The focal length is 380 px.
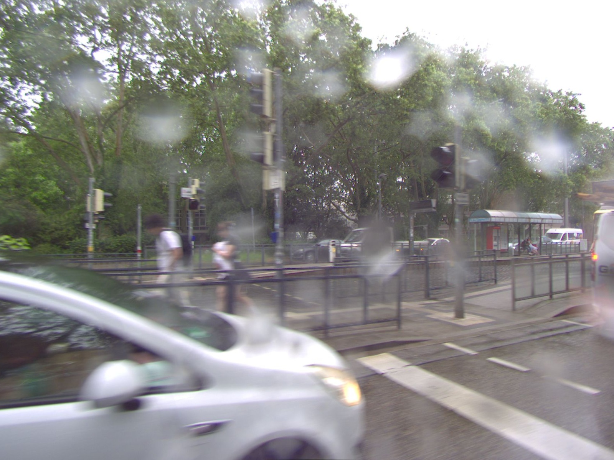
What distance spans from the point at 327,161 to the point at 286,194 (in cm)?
649

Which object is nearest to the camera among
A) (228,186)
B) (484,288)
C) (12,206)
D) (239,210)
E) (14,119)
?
(484,288)

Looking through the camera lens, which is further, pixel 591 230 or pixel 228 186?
pixel 228 186

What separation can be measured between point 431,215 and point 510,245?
17210 mm

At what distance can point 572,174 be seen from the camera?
48.3 metres

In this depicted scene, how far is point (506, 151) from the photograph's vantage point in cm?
3911

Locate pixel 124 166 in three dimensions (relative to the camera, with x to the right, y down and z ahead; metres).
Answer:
(-13.54, -4.53, 28.38)

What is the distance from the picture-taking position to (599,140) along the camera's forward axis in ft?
159

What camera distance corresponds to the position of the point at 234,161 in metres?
34.0

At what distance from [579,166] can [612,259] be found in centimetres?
5807

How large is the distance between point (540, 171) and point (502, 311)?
42.7 meters

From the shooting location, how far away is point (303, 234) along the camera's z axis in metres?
35.5

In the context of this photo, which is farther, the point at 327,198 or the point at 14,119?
the point at 327,198

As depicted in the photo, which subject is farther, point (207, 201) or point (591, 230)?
point (207, 201)

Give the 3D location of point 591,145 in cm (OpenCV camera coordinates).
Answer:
(3961, -1138, 5187)

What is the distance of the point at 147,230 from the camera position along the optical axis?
25712 mm

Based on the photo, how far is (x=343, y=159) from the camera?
37.7 m

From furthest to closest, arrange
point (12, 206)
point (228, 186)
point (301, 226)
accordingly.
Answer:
point (301, 226) → point (228, 186) → point (12, 206)

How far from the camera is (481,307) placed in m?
7.85

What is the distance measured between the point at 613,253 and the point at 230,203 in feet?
91.0

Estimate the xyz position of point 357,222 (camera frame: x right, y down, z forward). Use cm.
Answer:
(497, -69, 3687)

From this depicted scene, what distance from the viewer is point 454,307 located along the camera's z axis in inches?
273

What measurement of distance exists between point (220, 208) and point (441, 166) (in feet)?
84.6
